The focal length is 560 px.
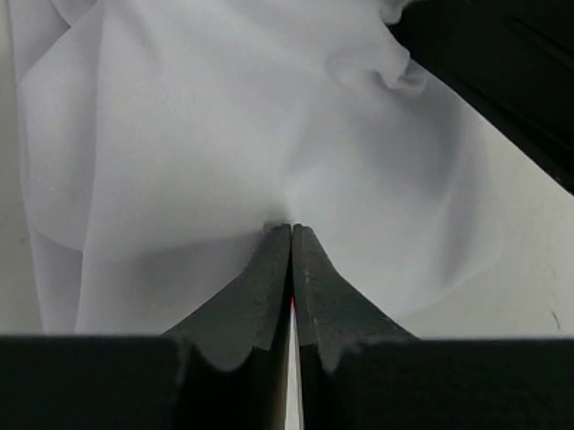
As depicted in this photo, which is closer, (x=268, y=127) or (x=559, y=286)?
(x=268, y=127)

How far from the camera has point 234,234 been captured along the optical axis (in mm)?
158

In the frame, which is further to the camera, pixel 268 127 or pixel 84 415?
pixel 268 127

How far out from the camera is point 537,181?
0.29 metres

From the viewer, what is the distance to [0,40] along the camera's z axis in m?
0.14

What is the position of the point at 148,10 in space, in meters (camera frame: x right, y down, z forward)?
(-0.036, -0.052, 0.138)

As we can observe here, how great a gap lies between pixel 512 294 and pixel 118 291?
0.20 m

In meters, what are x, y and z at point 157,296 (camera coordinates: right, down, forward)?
(-0.036, 0.022, 0.152)

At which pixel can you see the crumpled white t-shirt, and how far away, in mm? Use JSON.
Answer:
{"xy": [251, 36], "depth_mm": 158}

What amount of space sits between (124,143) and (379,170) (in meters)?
0.10

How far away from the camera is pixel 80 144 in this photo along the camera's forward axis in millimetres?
143

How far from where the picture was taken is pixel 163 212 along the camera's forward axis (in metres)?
0.14

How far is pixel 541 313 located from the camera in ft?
0.95

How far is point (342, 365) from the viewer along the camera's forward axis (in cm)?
3.4

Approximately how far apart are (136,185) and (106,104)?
22 millimetres

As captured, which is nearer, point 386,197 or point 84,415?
point 84,415

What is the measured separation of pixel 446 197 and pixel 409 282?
0.04 metres

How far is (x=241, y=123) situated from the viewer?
157 millimetres
